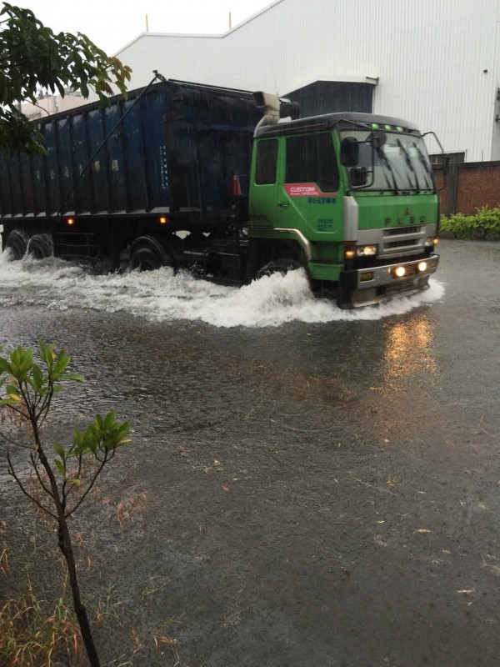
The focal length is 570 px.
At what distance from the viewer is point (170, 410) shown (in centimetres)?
474

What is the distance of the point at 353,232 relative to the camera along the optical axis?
7289 mm

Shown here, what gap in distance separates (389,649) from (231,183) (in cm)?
866

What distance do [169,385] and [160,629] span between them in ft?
10.3

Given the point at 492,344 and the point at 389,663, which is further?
the point at 492,344

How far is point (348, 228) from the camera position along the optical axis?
286 inches

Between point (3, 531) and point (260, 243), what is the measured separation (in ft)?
21.1

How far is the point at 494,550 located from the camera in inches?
111

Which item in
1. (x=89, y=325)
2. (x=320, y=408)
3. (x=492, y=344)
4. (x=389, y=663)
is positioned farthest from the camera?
(x=89, y=325)

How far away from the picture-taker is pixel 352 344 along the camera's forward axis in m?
6.61

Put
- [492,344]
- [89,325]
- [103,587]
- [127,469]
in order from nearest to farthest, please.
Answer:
1. [103,587]
2. [127,469]
3. [492,344]
4. [89,325]

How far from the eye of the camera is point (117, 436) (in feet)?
5.89

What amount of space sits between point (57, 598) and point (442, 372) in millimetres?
4159

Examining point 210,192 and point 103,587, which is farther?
point 210,192

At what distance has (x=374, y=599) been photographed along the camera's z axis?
249 cm

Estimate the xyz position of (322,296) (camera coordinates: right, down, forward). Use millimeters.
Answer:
(1030, -524, 8031)

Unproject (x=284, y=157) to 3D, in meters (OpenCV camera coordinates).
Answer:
(0.49, -2.51, 8.10)

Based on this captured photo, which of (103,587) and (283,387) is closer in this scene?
(103,587)

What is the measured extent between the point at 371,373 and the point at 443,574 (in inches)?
121

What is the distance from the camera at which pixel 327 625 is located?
2.34m

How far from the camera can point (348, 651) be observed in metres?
2.21

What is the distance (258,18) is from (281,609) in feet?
101

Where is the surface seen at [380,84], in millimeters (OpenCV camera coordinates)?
(5590, -10662, 24375)
